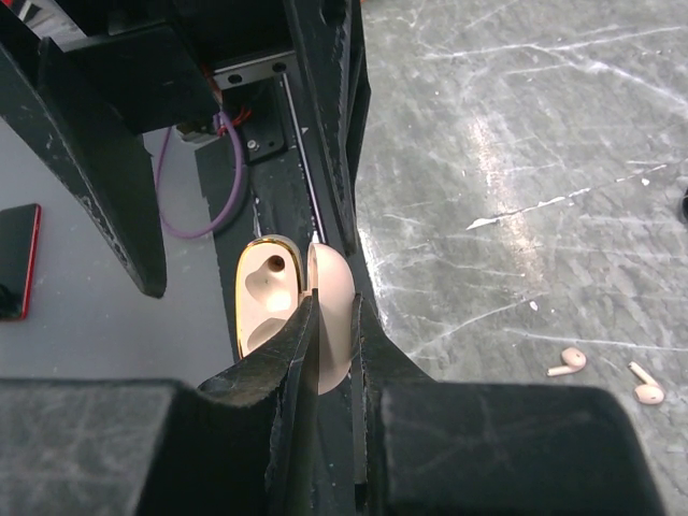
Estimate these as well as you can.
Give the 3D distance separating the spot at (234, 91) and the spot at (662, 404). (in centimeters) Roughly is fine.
Approx. 50 centimeters
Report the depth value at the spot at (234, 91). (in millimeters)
Approx. 472 millimeters
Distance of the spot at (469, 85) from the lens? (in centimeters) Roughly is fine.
Approx. 43 centimeters
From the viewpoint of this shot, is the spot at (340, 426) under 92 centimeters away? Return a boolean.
True
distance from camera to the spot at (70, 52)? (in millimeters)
Approx. 145 millimeters
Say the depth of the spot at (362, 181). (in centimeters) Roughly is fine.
Approx. 44 centimeters
